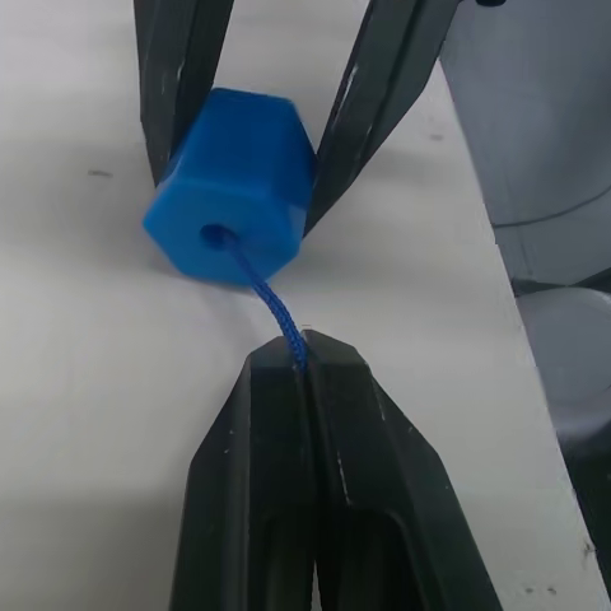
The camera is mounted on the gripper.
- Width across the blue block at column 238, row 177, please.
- 1.1 inches
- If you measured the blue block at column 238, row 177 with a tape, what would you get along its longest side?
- 1.6 inches
